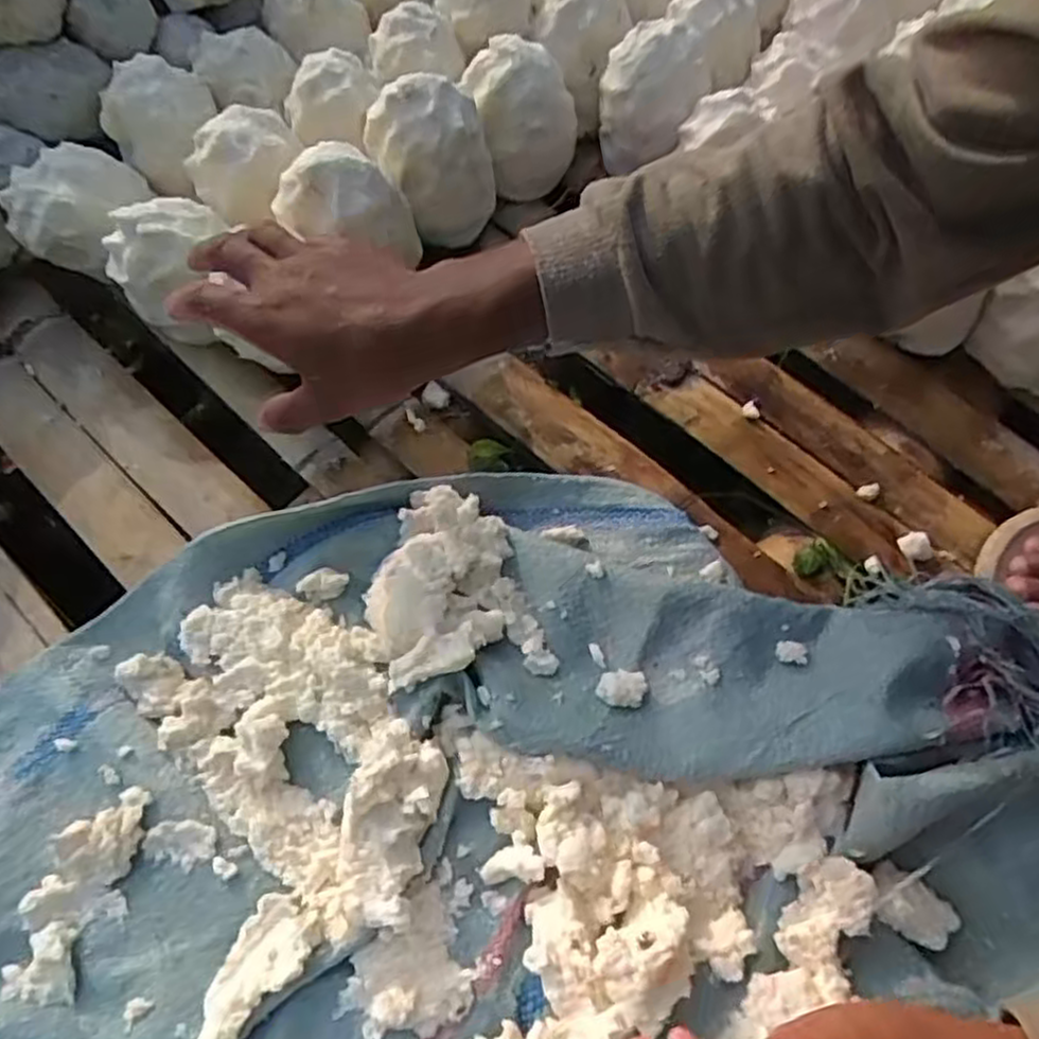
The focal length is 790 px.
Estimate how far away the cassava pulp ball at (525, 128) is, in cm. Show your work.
Endpoints: (496, 35), (549, 192)
Physical size ≈ 13.0 cm
Size in the image = sqrt((549 - 496)^2 + (192 - 35)^2) = 166 px
Depth = focal length * physical size / size in the image = 790 * 13.0 / 166 = 61.9 cm
